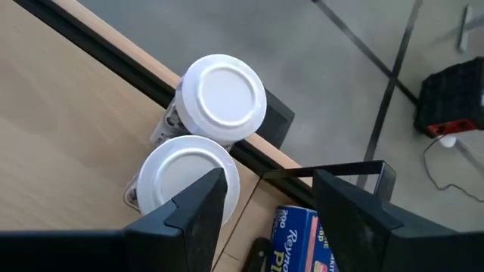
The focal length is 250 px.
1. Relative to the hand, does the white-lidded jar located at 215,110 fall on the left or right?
Left.
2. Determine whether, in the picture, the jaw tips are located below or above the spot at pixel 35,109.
Below.
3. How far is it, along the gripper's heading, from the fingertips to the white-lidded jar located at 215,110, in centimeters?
Approx. 1.7 cm.
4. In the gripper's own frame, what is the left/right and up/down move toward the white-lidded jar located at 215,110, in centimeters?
Left: 2.5 cm, then up: 2.7 cm.
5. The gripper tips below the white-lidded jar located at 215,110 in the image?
Yes.
